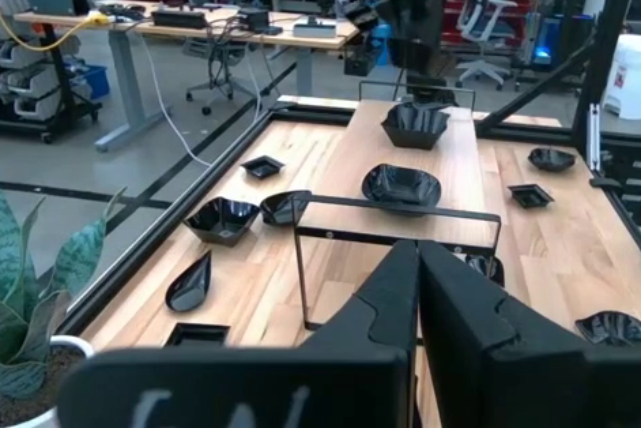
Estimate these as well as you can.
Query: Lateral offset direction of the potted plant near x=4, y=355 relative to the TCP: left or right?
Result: left
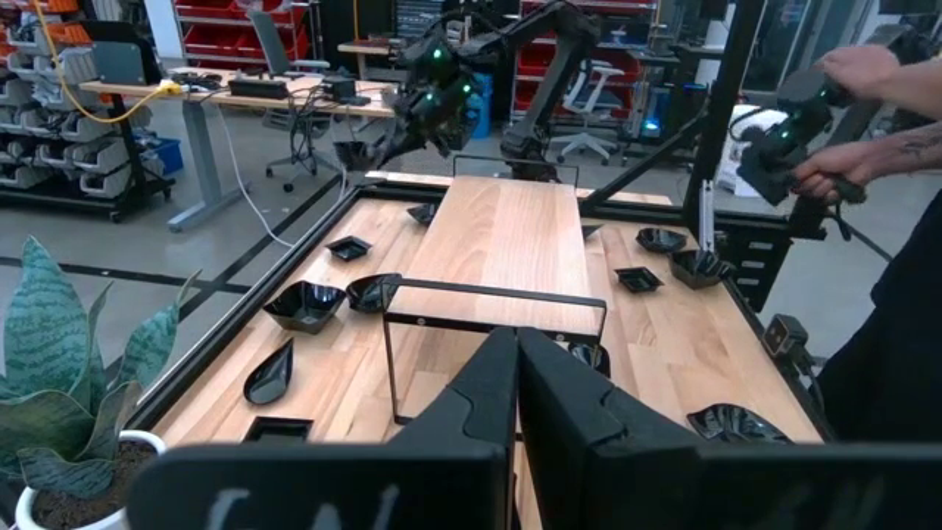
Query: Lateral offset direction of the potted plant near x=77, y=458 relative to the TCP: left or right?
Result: left
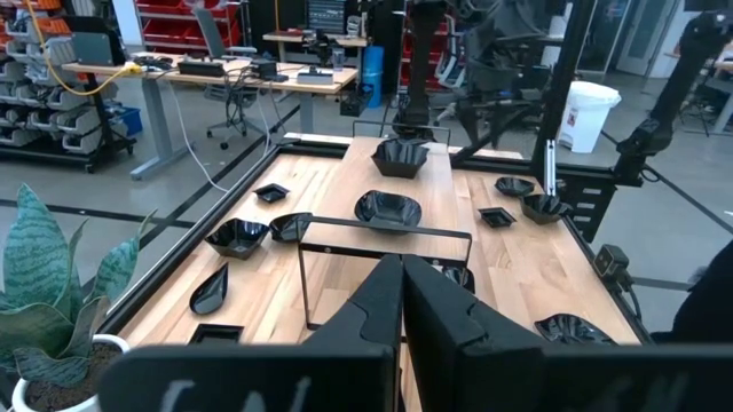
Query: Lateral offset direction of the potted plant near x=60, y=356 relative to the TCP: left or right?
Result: left
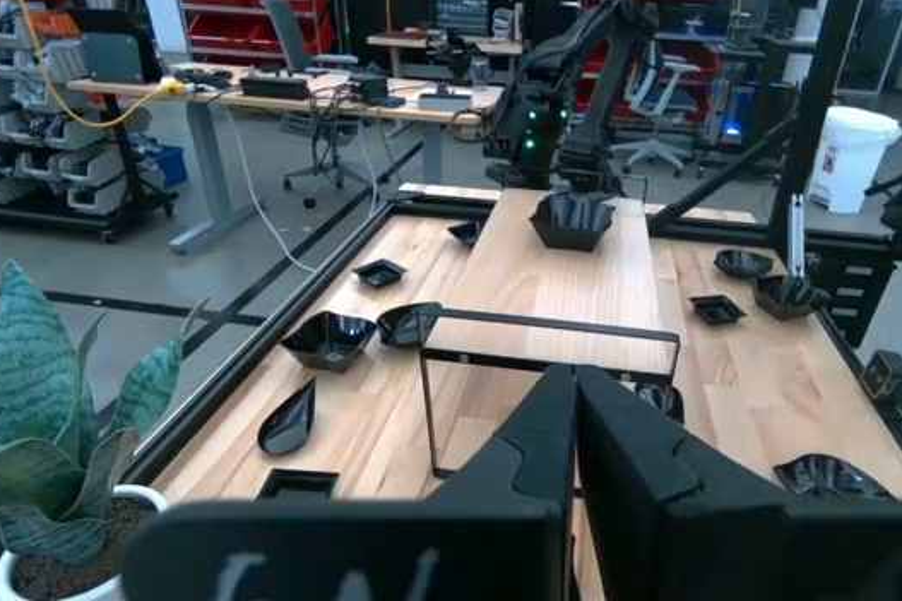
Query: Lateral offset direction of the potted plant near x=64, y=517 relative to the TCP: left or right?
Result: left
